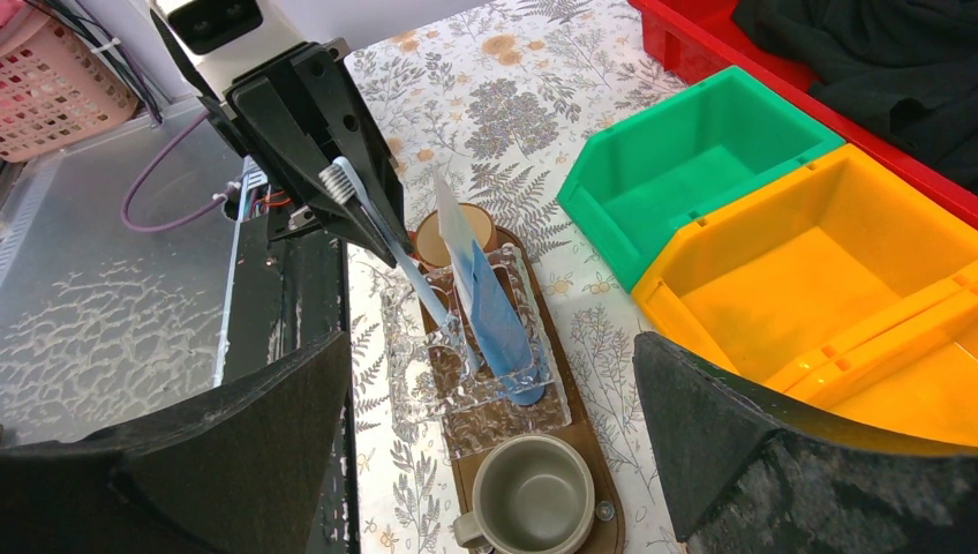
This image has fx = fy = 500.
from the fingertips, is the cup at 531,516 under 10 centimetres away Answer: No.
